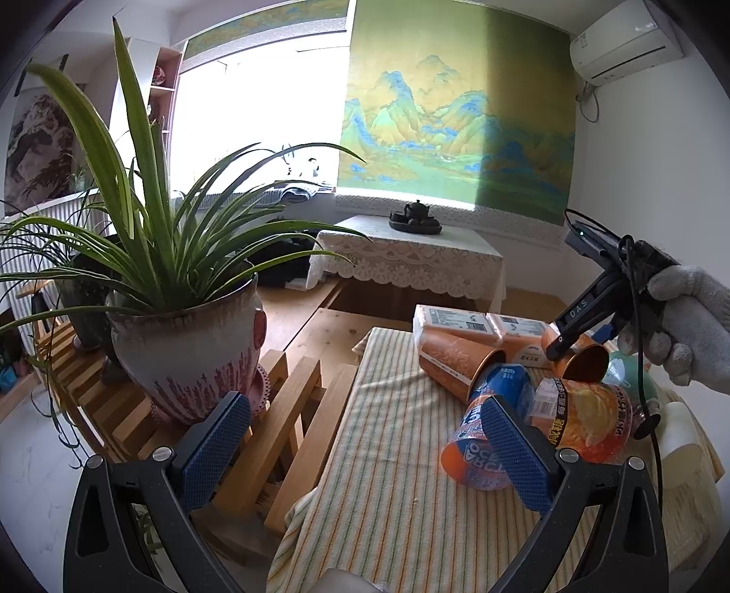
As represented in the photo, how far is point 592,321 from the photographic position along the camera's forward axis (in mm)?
205

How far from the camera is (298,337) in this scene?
0.96 m

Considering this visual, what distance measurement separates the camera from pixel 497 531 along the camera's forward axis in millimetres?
154

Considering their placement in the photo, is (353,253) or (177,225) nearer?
(177,225)

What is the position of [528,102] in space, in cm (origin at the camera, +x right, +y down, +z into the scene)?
(99.3, -127.3, 114.9)

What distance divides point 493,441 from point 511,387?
0.16 metres

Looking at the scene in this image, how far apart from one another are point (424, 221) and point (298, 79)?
80.36 inches

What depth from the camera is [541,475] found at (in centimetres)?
5.8

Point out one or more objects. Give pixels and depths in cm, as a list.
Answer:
- potted spider plant (182,329): 16.9 cm

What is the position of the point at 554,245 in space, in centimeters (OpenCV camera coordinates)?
(123.0, -42.5, 150.5)

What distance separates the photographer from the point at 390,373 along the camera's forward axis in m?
0.34

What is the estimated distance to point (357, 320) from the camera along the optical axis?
110.4 centimetres

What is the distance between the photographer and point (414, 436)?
0.25 meters

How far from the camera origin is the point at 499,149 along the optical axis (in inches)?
52.95

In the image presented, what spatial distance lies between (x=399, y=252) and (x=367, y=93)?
3.780 ft

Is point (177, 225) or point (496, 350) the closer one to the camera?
point (177, 225)

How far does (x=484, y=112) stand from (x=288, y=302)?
155.5 cm

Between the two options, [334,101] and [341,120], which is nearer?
[341,120]
